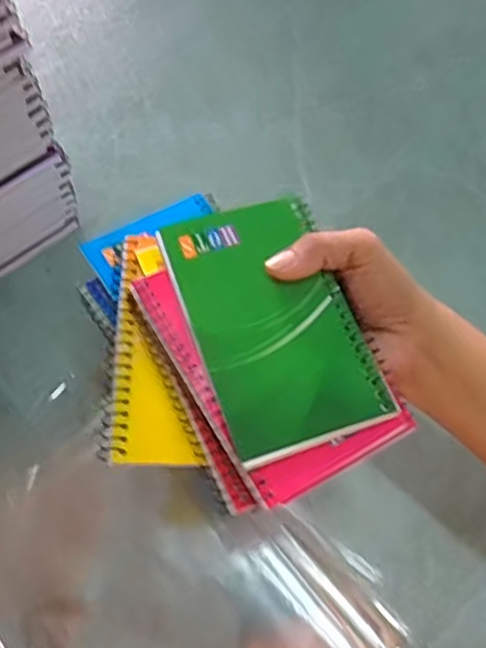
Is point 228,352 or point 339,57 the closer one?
point 228,352

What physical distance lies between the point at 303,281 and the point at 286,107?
30.3cm

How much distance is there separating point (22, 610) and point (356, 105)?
0.477 m

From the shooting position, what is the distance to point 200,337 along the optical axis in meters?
0.325

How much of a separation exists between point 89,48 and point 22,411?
1.140 ft

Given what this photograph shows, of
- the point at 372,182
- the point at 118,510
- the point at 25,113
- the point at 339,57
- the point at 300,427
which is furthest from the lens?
the point at 339,57

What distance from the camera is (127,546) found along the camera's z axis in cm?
46.7

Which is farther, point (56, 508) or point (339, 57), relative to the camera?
point (339, 57)

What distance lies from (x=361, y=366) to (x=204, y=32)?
0.435 m

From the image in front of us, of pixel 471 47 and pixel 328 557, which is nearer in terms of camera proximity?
pixel 328 557

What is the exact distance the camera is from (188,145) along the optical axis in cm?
58.1

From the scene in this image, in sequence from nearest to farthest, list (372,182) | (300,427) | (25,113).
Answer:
(300,427), (25,113), (372,182)

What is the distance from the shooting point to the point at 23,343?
512 millimetres

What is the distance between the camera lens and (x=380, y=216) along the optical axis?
0.545 metres

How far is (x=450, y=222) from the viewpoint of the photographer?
1.792 ft

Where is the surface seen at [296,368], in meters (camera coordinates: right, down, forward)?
(0.025, 0.021, 0.316)

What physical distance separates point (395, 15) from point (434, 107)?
11.4 cm

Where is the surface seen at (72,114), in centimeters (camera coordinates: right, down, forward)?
(-15.0, -18.5, 59.0)

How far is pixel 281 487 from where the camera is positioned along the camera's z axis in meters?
0.304

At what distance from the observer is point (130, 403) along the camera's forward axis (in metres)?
0.334

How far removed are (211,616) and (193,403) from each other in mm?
209

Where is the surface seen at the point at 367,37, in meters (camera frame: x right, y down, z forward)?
(0.118, -0.273, 0.626)

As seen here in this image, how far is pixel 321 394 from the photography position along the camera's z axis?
12.24 inches
